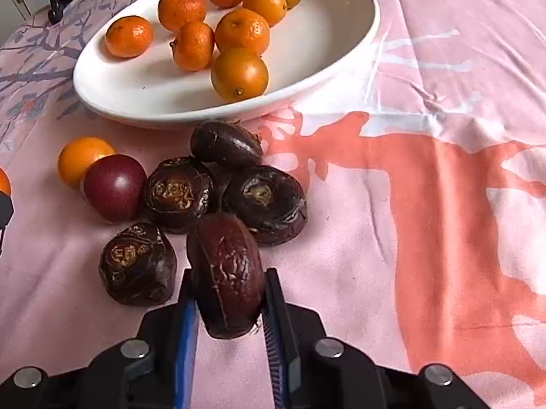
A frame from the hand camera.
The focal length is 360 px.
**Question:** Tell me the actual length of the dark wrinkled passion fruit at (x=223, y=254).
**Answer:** 4.0 centimetres.

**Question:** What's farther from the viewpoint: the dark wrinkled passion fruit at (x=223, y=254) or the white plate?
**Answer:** The white plate.

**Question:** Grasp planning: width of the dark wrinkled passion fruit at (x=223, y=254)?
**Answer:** 2.2 centimetres.

